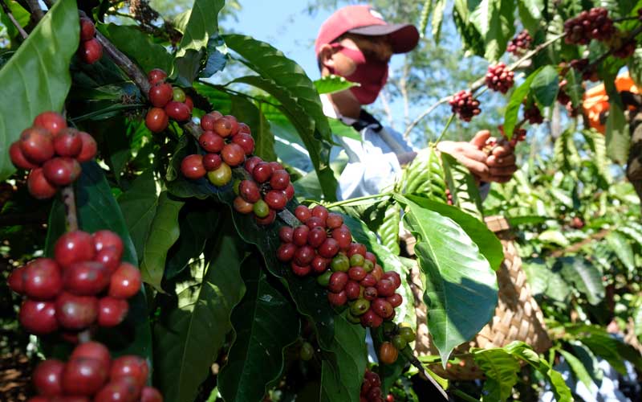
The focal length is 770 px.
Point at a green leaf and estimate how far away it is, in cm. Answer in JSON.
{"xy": [452, 277], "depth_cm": 79.7}
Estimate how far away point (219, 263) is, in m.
0.86
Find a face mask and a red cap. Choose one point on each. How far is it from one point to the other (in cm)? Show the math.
Face mask: at (366, 75), depth ≈ 186.8 cm
Red cap: at (366, 27), depth ≈ 186.6 cm
Difference across the image ≈ 11.7 cm
Depth difference = 186.8 - 186.6 = 0.2 cm
Straight-line distance = √(difference across the image² + depth difference²) = √(11.7² + 0.2²) = 11.7 cm
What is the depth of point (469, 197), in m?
1.38
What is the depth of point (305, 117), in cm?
94.3
